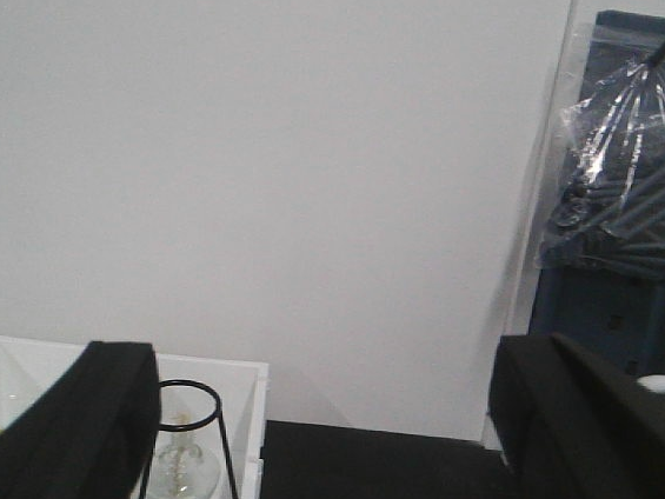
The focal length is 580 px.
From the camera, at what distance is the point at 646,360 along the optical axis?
74.1cm

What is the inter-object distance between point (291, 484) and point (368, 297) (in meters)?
0.234

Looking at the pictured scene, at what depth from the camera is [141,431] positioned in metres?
0.105

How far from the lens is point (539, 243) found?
2.108 feet

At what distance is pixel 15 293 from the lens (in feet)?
2.372

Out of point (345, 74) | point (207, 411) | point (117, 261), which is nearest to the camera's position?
point (207, 411)

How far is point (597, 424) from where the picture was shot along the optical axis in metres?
0.090

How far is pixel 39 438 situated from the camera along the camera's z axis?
0.273 ft

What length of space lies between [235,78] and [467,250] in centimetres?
34.8

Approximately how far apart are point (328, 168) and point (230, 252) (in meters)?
0.160

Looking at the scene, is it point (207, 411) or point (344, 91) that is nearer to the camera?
point (207, 411)

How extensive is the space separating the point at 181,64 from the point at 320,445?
1.609 ft

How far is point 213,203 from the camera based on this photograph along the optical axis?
0.697 meters

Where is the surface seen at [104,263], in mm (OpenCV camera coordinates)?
(-280, 17, 715)

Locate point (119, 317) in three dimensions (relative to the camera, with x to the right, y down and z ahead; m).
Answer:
(-0.268, 0.085, 0.736)

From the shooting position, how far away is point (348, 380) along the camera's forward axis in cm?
76.9

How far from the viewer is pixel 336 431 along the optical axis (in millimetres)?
775

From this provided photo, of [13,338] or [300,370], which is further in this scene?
[300,370]

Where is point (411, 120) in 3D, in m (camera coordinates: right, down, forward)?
(0.093, -0.151, 0.678)

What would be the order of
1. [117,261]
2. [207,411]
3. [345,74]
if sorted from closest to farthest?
[207,411] → [345,74] → [117,261]

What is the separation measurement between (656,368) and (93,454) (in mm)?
800

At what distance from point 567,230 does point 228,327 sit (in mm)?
419

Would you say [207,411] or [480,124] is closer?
[207,411]
